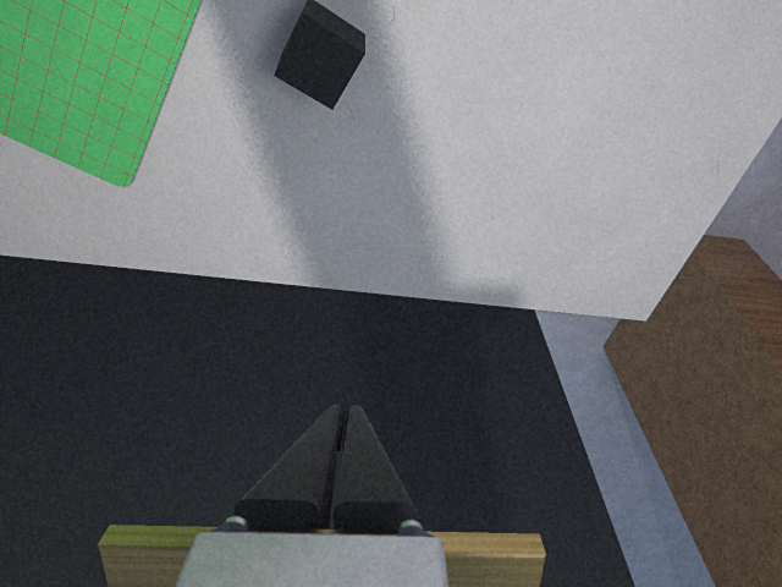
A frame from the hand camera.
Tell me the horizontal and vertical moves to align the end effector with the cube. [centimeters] left by 2.3, then up by 10.5
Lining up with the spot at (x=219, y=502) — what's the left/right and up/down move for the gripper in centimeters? left by 14.0, then down by 26.4
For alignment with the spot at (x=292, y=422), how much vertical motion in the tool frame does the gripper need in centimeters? down by 24.4
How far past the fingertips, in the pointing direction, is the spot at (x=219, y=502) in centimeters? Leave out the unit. 23.8
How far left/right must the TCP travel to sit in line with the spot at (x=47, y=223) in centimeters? left by 24.2
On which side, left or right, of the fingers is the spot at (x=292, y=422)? left
